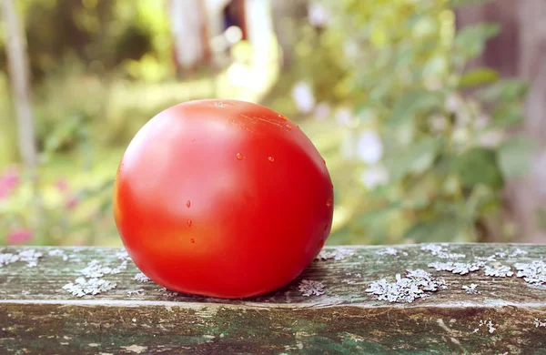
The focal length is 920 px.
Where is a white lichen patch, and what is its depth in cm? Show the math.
Location: (406, 287)
Endpoints: (366, 291), (444, 281)
Size in pixels = sqrt((444 - 366)**2 + (291 - 281)**2) = 79 px
Actual size ~ 2.9 cm
Distance = focal length * actual size / size in pixels = 920 * 2.9 / 79 = 33.8 cm
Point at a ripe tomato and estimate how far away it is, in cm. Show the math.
Location: (223, 198)
Endpoints: (116, 189), (330, 209)
Size in pixels = sqrt((330 - 116)**2 + (209 - 189)**2) = 215 px
Actual size ~ 7.7 cm
Distance = focal length * actual size / size in pixels = 920 * 7.7 / 215 = 32.9 cm
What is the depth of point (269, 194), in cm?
32.5
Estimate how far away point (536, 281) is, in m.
0.337
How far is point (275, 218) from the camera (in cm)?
32.6
